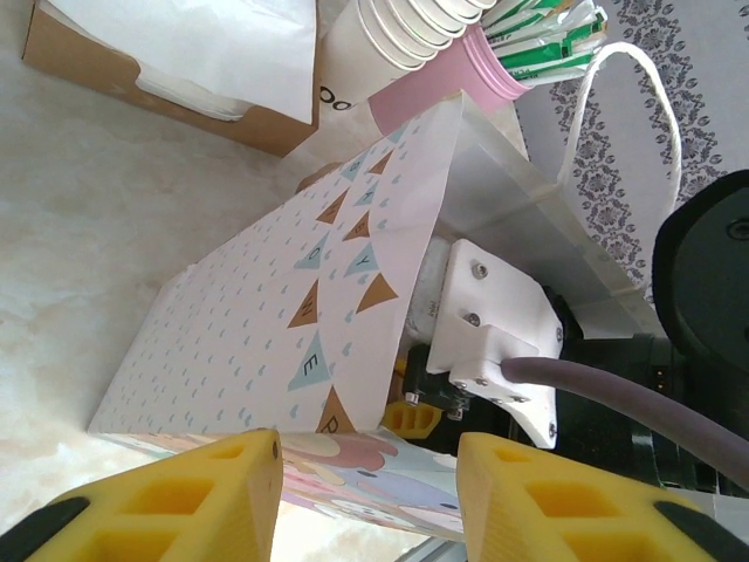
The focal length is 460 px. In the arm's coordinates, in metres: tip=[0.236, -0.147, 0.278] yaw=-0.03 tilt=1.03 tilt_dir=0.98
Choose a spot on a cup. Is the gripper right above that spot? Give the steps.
Cup: at (357, 69)
Where the gripper would land: (82, 451)
Gap right in the picture ~ 0.140 m
Gap up in the picture ~ 0.333 m
Picture right, in the arm's axes = (cos(yaw), sin(yaw)) = (cos(-0.03), sin(-0.03)) = (1.000, -0.030)
Picture up, in the arm's axes = (-sin(yaw), cos(yaw)) = (0.030, 1.000)
Move = gap right * picture right + gap up * picture up = 0.140 * (1.000, -0.030) + 0.333 * (0.030, 1.000) = (0.150, 0.329) m
Target = tip + move = (0.236, -0.147) + (0.150, 0.329) = (0.386, 0.182) m
Length of the move = sqrt(0.150**2 + 0.329**2) = 0.362 m
Lined up (within 0.02 m)? 0.362 >= 0.02, so no
